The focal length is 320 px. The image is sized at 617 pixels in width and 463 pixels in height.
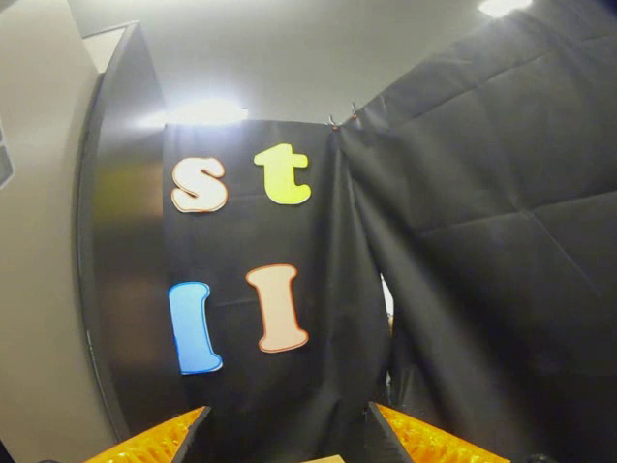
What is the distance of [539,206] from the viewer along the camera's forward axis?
0.475 meters

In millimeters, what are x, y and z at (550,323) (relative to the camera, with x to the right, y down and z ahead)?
(464, 166, 427)

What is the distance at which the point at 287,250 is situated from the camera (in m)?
0.999

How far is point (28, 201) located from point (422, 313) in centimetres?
84.5

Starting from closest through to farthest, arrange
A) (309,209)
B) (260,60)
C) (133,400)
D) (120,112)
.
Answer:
(133,400) → (120,112) → (309,209) → (260,60)

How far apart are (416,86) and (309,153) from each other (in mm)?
521

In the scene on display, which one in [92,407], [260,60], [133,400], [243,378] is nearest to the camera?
[92,407]

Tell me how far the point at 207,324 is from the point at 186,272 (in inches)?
6.84

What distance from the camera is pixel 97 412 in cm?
19.2

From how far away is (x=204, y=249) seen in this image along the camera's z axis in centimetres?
85.5

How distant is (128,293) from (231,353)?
1.836ft

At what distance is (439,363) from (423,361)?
0.059 m

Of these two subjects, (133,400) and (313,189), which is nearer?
(133,400)

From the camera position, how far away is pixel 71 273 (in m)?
0.219

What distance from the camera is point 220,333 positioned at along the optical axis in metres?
0.788

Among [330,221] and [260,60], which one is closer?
[330,221]

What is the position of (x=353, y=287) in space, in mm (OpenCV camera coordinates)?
(149, 205, 995)

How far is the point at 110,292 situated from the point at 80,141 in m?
0.186

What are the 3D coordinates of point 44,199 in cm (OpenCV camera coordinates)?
(-25.6, -5.2, 22.1)

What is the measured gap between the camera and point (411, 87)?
0.810 metres

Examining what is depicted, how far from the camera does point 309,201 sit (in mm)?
1105

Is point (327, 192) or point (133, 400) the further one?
point (327, 192)

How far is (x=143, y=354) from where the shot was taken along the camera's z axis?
1.059 feet
